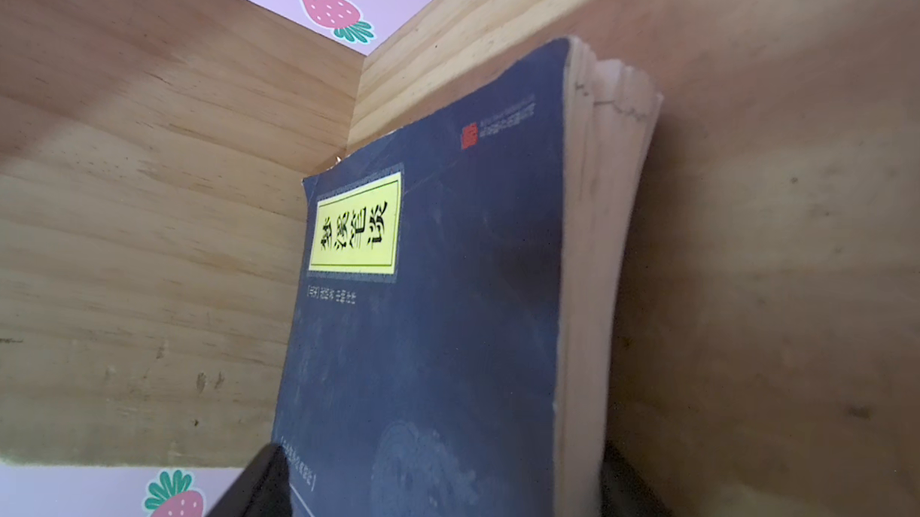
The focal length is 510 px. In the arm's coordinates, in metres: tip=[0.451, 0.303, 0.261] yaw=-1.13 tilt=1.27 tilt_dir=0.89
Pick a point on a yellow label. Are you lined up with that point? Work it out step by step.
Yellow label: pixel (357, 226)
Spot straight below the gripper: (458, 481)
Gap right in the picture ≈ -0.059 m
Gap up in the picture ≈ 0.080 m
Picture right, in the arm's axes = (cos(yaw), sin(yaw)) = (cos(-1.13), sin(-1.13)) = (0.427, -0.904)
Picture up, in the arm's axes = (-sin(yaw), cos(yaw)) = (0.904, 0.427)
Move = gap right · picture right + gap up · picture up = -0.059 · (0.427, -0.904) + 0.080 · (0.904, 0.427) = (0.047, 0.087) m
New position = tip + move = (0.451, 0.303) + (0.047, 0.087) = (0.498, 0.390) m
Length of the move = √(0.047² + 0.087²) = 0.099 m
Lined up (within 0.02 m)? 0.099 ≥ 0.02, so no
